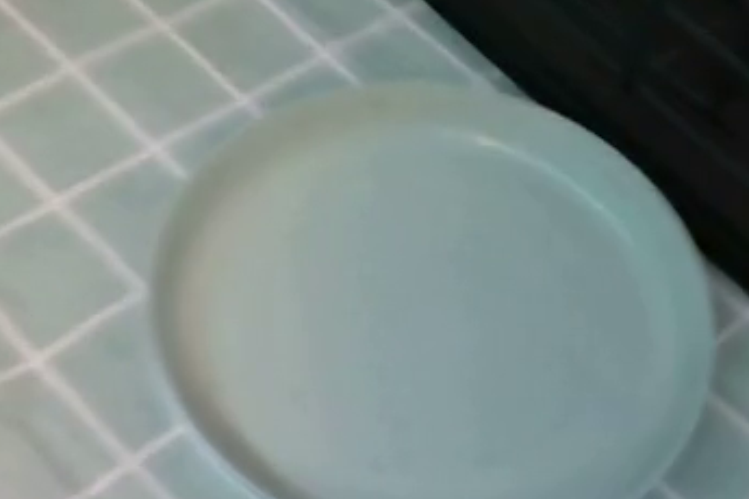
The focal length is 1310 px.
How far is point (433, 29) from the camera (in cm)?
54.7
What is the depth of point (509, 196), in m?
0.49
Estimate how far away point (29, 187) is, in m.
0.46
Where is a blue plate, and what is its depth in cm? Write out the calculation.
Pixel: (433, 309)
Edge pixels: (155, 322), (711, 322)
Size in pixels = 711 - 155 = 556 px
Real size: about 18.7 cm
Depth = focal length * real size / size in pixels = 1310 * 18.7 / 556 = 44.1 cm
